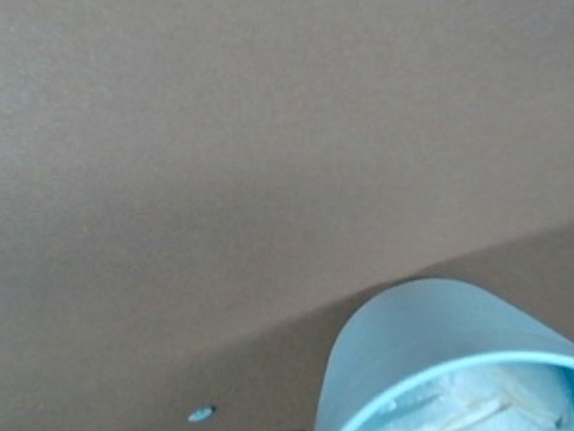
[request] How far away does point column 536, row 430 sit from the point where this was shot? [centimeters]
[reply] 17.2 cm, roughly.
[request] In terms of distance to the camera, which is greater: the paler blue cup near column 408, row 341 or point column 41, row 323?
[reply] Point column 41, row 323 is the farther one.
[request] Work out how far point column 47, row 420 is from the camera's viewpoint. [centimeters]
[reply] Around 22.3 cm.
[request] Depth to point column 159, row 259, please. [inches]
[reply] Estimated at 8.2 in.
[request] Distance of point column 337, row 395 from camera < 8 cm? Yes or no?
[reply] No
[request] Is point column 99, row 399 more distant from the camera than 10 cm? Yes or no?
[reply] Yes
